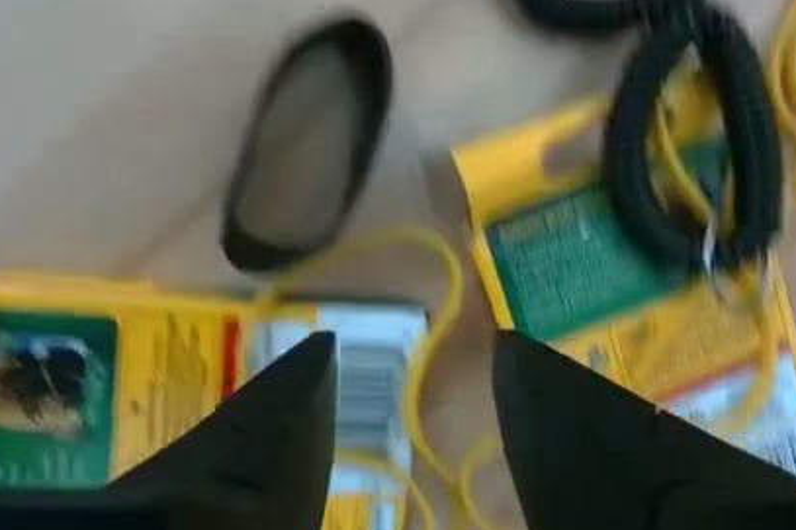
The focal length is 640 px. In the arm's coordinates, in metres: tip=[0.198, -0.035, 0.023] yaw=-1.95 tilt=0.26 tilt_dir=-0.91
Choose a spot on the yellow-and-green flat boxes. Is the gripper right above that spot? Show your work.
Yellow-and-green flat boxes: pixel (171, 384)
Spot straight below the gripper: (391, 316)
Gap right in the picture ≈ -0.047 m
Gap up in the picture ≈ -0.013 m
Picture right, in the arm's axes = (cos(yaw), sin(yaw)) = (cos(-1.95), sin(-1.95)) = (-0.370, -0.929)
Picture up, in the arm's axes = (-sin(yaw), cos(yaw)) = (0.929, -0.370)
Move = gap right × picture right + gap up × picture up = -0.047 × (-0.370, -0.929) + (-0.013) × (0.929, -0.370) = (0.005, 0.048) m
New position = tip + move = (0.198, -0.035) + (0.005, 0.048) = (0.203, 0.013) m
Length of the move = √(0.005² + 0.048²) = 0.048 m
Lined up (within 0.02 m)? 0.048 ≥ 0.02, so no
